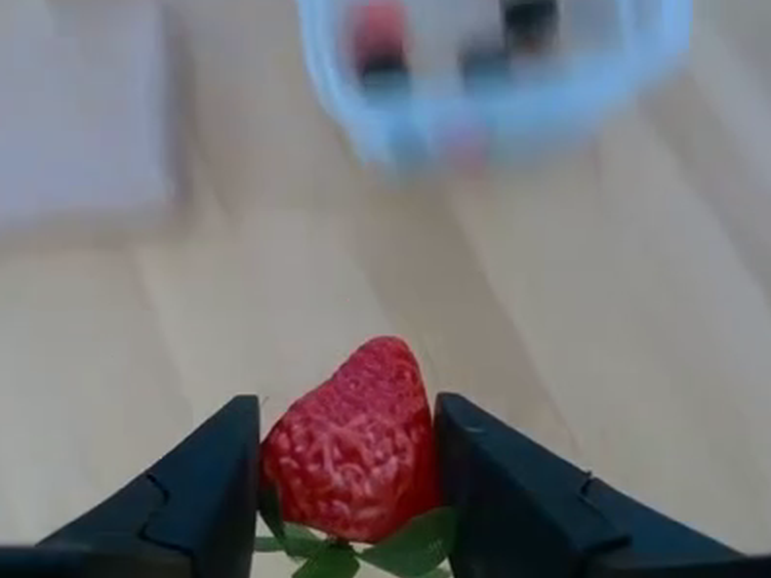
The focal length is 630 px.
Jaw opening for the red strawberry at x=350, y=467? 28 millimetres
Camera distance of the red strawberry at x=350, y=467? 98 millimetres
